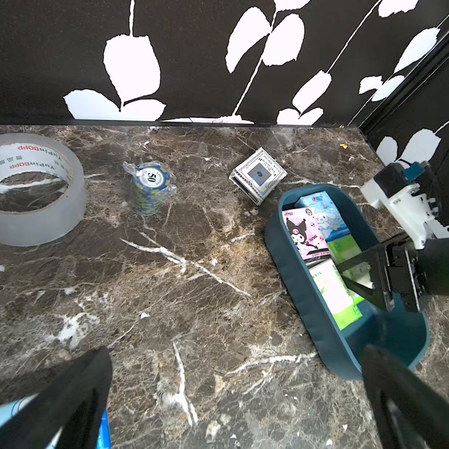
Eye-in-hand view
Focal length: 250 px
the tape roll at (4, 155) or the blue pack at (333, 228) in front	the tape roll
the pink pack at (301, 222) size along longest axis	7.2 cm
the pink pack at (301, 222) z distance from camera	34.2 cm
